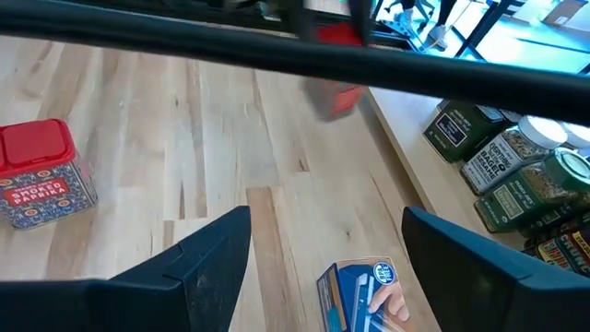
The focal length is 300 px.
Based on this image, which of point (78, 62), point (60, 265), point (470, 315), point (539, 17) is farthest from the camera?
point (539, 17)

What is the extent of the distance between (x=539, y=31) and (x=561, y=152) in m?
4.410

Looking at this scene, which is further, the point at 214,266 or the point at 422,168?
the point at 422,168

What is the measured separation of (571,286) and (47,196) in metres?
0.327

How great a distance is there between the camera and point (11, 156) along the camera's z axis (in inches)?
8.53

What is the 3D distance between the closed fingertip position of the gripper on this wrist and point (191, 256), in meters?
0.055

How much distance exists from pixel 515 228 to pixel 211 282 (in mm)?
382

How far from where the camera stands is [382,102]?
17.68 inches

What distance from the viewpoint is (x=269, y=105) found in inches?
17.65

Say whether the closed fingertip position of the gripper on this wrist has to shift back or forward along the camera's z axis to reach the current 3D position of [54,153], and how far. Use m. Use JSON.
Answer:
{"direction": "forward", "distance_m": 0.118}

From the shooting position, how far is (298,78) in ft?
1.665

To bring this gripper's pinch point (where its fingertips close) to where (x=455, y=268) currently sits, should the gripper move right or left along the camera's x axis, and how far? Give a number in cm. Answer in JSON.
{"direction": "right", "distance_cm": 2.9}

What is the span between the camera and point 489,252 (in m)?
0.069

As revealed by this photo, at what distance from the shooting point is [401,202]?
15.71 inches

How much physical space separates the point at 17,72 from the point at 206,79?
0.223 metres

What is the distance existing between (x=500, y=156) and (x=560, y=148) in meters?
0.057

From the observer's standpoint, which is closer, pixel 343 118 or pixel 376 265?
pixel 376 265

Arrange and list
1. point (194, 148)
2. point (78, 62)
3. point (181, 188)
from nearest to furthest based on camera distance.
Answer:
point (181, 188) < point (194, 148) < point (78, 62)

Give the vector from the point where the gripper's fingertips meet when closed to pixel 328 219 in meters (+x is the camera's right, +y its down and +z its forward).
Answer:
(0.023, 0.042, 0.244)

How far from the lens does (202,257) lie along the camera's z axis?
66 millimetres

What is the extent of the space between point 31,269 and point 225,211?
0.167 metres

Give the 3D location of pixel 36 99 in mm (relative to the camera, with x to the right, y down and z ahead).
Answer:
(-312, -81, 349)

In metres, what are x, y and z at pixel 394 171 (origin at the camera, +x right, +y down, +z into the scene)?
(0.136, 0.005, 0.431)

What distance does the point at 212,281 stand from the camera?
2.79 inches

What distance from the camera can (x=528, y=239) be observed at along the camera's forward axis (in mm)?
338

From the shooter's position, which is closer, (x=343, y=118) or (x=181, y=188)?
(x=181, y=188)

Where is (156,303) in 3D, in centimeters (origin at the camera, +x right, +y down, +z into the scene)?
(-2.4, 2.2, 4.9)
